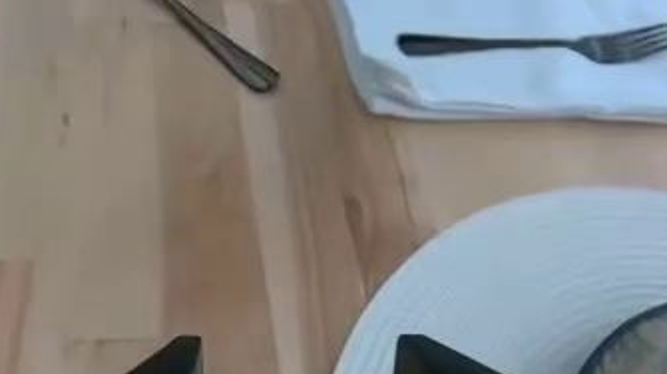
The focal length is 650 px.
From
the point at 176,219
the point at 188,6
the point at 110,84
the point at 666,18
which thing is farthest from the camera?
the point at 666,18

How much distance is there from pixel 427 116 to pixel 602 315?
13.3cm

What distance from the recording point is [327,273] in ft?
0.963

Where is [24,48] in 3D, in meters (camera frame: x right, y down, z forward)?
(-0.165, -0.074, 0.331)

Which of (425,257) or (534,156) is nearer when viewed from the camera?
(425,257)

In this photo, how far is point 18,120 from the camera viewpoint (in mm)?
303

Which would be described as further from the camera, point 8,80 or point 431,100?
point 431,100

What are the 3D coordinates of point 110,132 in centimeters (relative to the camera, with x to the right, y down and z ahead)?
(-11.1, -2.8, 31.2)

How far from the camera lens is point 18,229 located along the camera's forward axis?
0.877ft

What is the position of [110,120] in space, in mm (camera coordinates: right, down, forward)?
(-112, -34, 317)

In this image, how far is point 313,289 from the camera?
287 mm

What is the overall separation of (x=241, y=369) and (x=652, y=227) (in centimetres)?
22.8

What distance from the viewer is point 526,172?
361 mm

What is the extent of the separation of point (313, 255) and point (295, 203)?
0.096ft

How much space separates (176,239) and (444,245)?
0.416 feet

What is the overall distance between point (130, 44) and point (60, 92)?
2.02 inches

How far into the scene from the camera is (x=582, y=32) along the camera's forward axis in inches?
17.21

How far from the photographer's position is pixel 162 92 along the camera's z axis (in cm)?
33.6

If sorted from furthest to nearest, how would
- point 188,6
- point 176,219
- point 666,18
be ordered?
point 666,18, point 188,6, point 176,219

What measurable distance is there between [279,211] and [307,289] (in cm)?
4.3

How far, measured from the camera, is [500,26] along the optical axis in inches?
16.69

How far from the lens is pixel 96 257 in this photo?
26.9 cm

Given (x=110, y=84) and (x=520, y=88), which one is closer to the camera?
(x=110, y=84)
